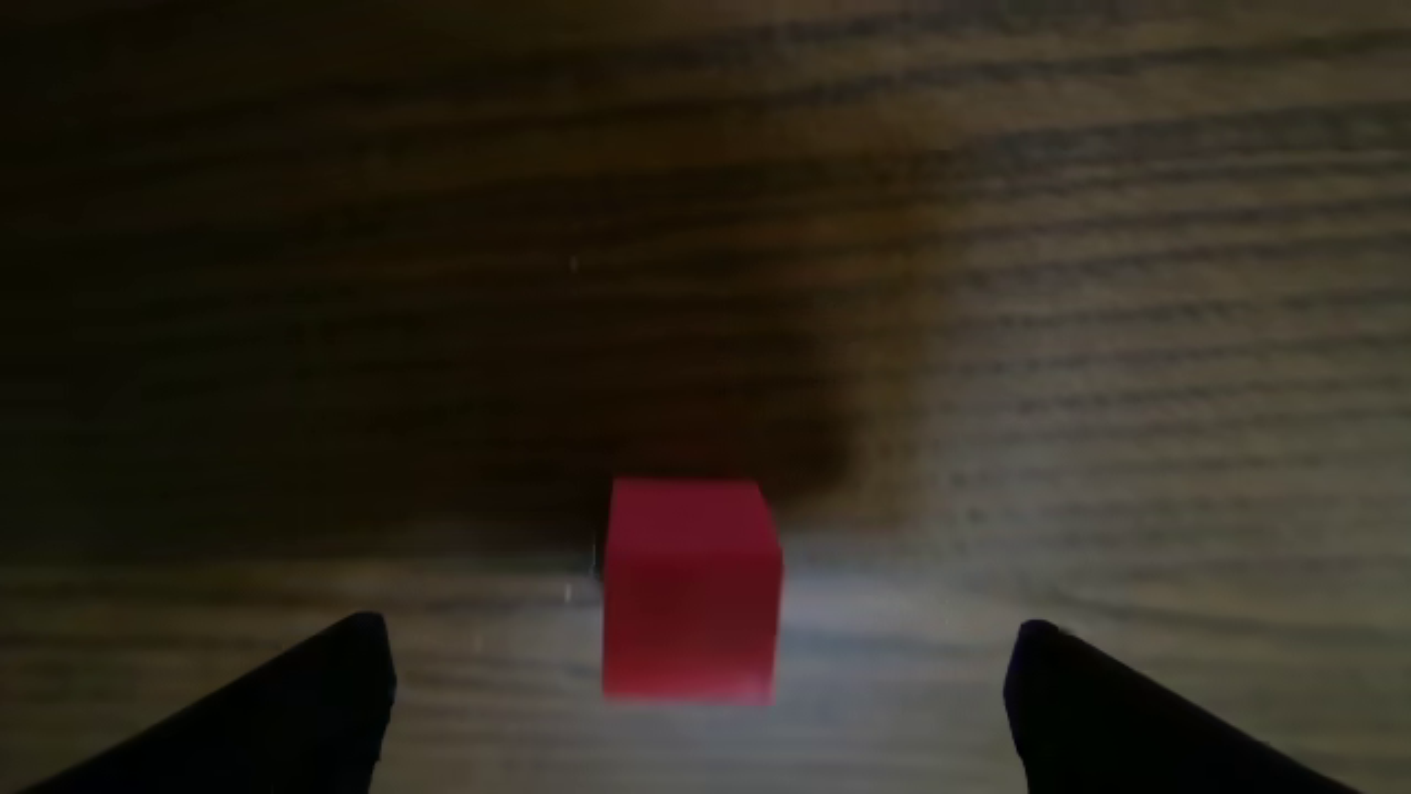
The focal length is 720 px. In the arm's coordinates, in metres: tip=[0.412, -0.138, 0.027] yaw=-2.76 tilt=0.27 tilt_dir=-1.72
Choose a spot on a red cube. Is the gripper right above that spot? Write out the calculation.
Red cube: pixel (693, 563)
Going straight down, the gripper lands at: (689, 643)
Offset right in the image ≈ 0.000 m
Offset up in the image ≈ 0.012 m
Image right, in the arm's axes = (cos(yaw), sin(yaw)) = (cos(-2.76), sin(-2.76)) = (-0.928, -0.372)
Image up, in the arm's axes = (-sin(yaw), cos(yaw)) = (0.372, -0.928)
Move = offset right × image right + offset up × image up = 0.000 × (-0.928, -0.372) + 0.012 × (0.372, -0.928) = (0.004, -0.011) m
New position = tip + move = (0.412, -0.138) + (0.004, -0.011) = (0.416, -0.149) m
Length of the move = √(0.004² + (-0.011)²) = 0.012 m
Lined up (within 0.02 m)? 0.012 < 0.02, so yes
